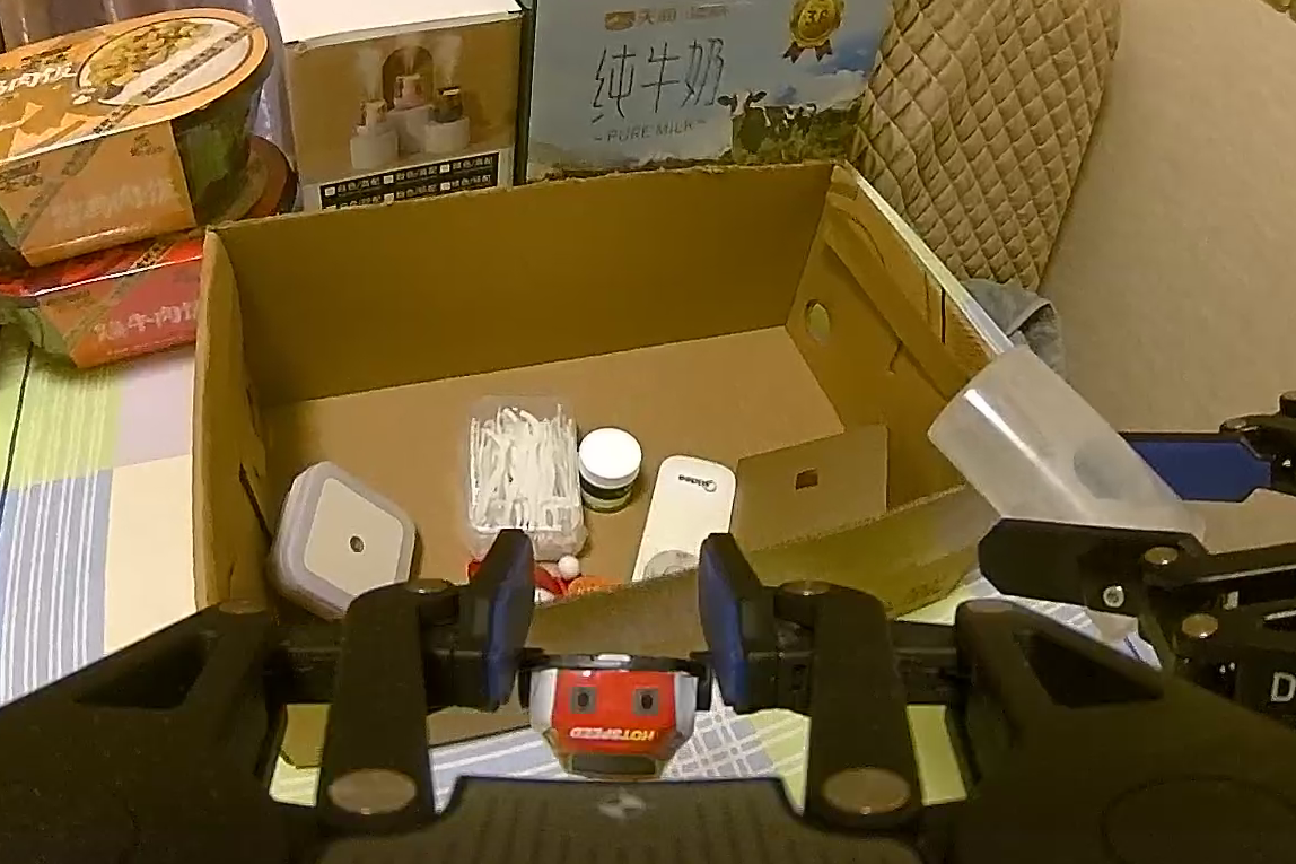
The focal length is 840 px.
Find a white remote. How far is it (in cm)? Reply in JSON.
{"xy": [682, 517], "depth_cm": 40.8}
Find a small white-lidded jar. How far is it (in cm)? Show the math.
Position in the image: (609, 469)
Edges: (610, 427), (610, 512)
Apparent size = 512 - 427 = 85 px
Real size ≈ 4.3 cm
Depth = focal length · real size / apparent size = 840 · 4.3 / 85 = 42.5 cm
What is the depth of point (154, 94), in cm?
34.8
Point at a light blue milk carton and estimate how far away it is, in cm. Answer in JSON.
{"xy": [698, 59], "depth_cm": 49.6}
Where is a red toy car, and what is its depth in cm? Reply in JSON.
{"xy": [606, 714], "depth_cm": 11.6}
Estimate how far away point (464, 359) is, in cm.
46.6
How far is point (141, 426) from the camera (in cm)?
42.2
